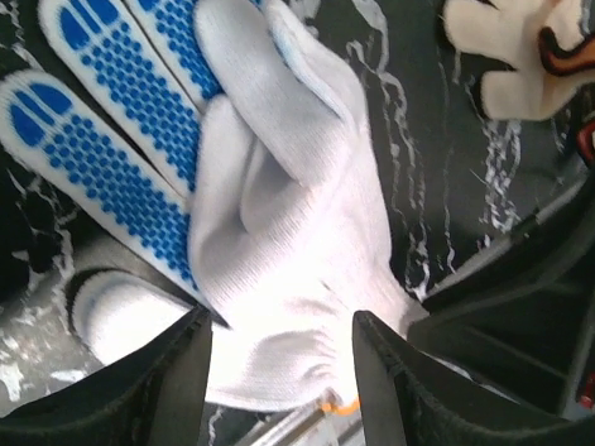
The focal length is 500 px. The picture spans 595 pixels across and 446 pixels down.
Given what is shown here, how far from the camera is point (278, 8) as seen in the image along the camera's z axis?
0.174 metres

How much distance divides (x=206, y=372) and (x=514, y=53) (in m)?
0.308

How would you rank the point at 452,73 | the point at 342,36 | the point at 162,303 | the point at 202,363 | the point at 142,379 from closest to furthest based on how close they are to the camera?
the point at 142,379 < the point at 202,363 < the point at 162,303 < the point at 342,36 < the point at 452,73

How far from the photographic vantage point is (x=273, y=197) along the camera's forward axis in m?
0.188

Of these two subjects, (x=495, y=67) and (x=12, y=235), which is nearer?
(x=12, y=235)

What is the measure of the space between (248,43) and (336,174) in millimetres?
58

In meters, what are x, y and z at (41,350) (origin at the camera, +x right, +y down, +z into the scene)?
(-0.088, 0.044, 0.164)

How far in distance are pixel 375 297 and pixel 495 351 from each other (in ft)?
0.197

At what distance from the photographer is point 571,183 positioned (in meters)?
0.461

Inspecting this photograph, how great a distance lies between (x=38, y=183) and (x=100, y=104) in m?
0.033

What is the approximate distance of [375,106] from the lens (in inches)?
10.39

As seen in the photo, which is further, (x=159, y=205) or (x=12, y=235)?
(x=159, y=205)

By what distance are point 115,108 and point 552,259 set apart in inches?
6.85

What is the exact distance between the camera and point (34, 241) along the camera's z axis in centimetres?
15.9

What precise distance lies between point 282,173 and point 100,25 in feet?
0.258

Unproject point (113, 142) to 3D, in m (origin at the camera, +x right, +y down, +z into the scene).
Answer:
(-0.062, -0.027, 0.168)

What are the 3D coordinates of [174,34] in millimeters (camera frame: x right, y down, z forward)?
(-43, -66, 178)

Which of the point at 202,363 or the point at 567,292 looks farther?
the point at 567,292

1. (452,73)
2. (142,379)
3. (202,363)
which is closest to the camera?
(142,379)

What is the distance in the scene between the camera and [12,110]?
0.481 feet

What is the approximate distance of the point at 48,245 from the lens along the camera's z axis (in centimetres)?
16.3

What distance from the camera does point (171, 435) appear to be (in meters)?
0.095

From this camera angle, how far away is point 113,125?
17.0 centimetres
